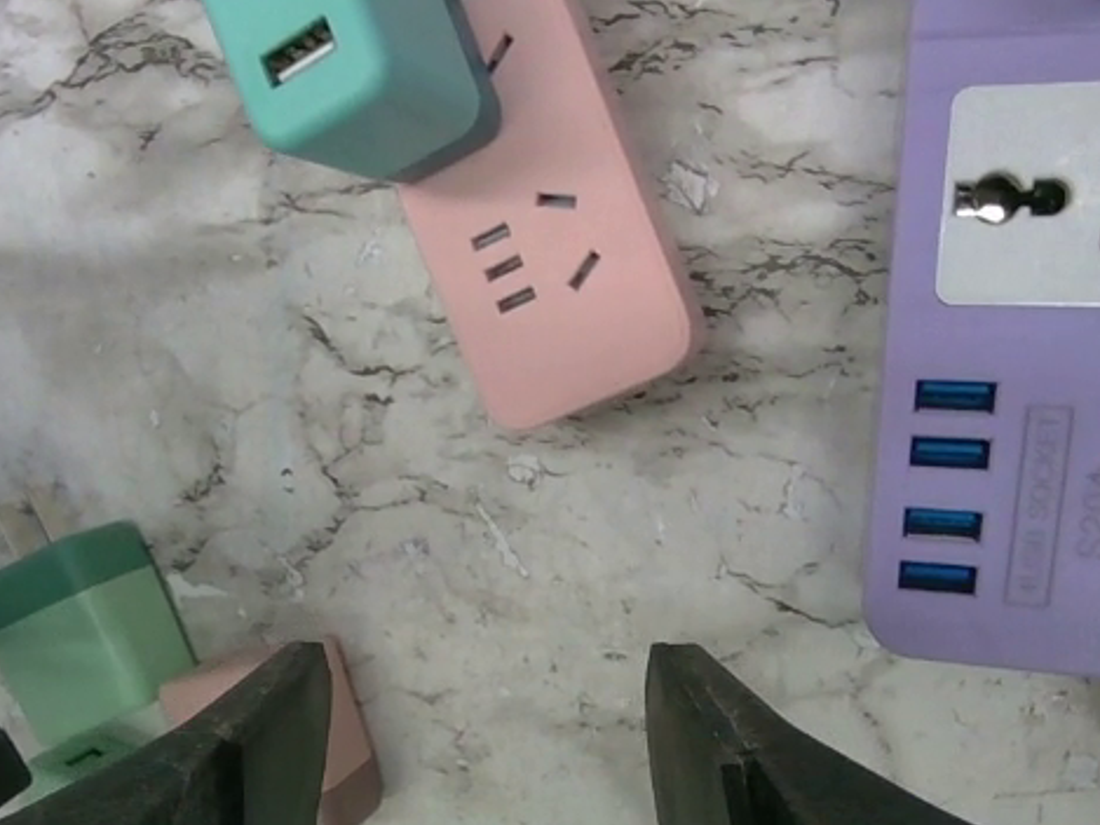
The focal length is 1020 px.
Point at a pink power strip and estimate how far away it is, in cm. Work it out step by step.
Position in the image: (547, 249)
Opposite edges: (416, 233), (630, 149)
Size in the image = √((630 − 416)² + (233 − 149)²) = 230 px
Real size ≈ 4.4 cm
Distance = focal length × real size ÷ size in the image = 1020 × 4.4 ÷ 230 = 19.5 cm
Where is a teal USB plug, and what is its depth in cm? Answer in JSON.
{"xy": [345, 41], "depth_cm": 14.5}
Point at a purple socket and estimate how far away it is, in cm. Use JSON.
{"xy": [1091, 369], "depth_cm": 16.1}
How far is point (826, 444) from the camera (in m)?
0.206
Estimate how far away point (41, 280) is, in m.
0.259
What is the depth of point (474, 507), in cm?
23.3
